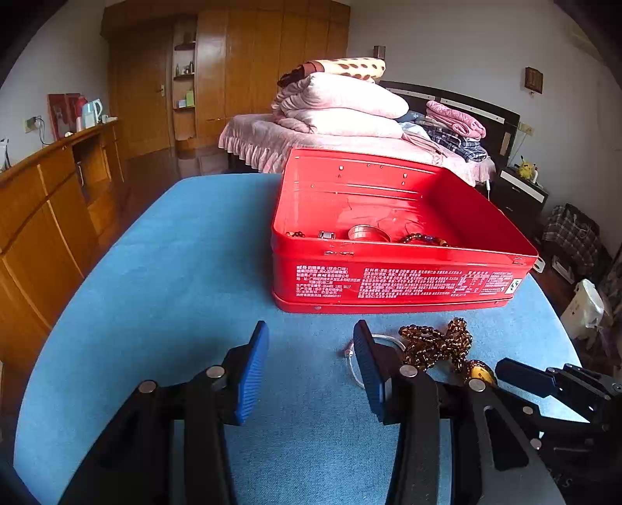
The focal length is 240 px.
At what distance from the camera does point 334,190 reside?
0.348m

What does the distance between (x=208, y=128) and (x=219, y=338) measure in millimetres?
3357

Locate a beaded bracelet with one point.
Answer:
(423, 239)

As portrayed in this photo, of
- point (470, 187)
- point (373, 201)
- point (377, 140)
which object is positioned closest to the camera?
point (470, 187)

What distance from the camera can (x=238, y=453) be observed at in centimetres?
9.8

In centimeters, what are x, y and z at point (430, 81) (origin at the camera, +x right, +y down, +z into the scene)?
(138.7, -213.4, 189.6)

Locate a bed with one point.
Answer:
(350,136)

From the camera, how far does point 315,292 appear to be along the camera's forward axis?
0.165 metres

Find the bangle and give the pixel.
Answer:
[349,357]

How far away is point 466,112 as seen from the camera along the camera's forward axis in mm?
1701

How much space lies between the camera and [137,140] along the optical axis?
2.466 meters

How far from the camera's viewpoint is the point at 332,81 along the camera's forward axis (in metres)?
0.836

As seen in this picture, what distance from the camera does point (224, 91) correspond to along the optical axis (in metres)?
2.383

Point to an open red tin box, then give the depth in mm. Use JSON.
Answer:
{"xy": [388, 288], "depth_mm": 163}

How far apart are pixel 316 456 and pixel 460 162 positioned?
172.9 centimetres

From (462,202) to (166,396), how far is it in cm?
36.9

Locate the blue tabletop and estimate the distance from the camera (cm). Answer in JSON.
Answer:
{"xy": [175, 272], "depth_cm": 20.3}

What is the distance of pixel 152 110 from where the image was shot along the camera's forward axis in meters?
2.342

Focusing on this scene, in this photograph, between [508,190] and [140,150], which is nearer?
[508,190]

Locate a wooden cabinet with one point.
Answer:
(46, 202)

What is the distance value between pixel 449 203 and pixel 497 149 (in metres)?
2.296

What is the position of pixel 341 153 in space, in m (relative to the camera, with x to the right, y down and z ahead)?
(0.042, -0.158, 0.310)
